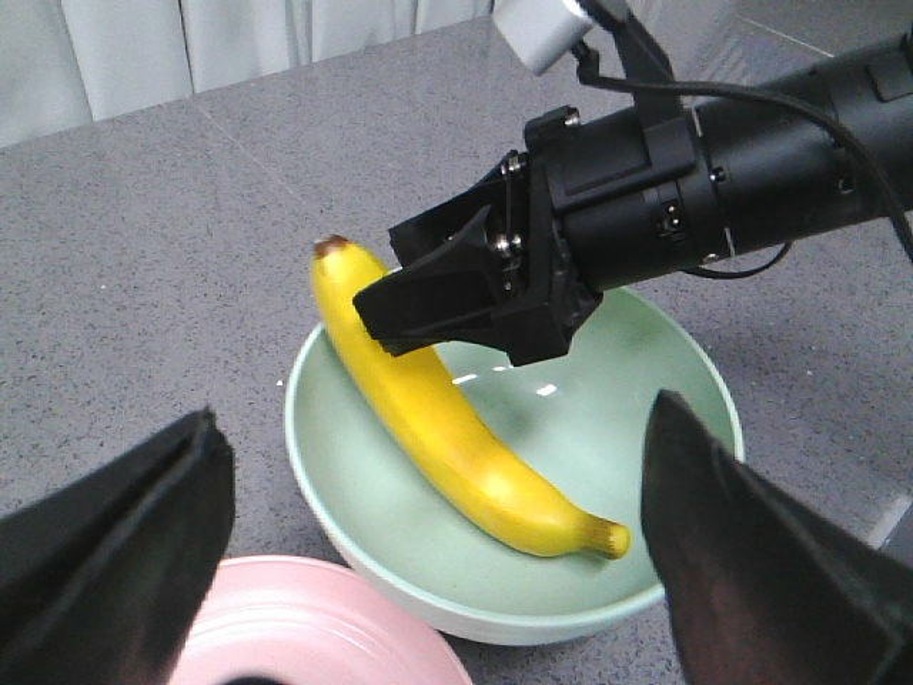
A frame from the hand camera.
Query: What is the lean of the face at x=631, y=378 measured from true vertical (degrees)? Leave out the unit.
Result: 26
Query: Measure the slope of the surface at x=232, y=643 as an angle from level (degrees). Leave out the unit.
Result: 14
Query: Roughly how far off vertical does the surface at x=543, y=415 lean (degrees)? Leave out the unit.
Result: 68
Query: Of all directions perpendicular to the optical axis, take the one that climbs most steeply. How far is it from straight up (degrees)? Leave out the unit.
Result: 47
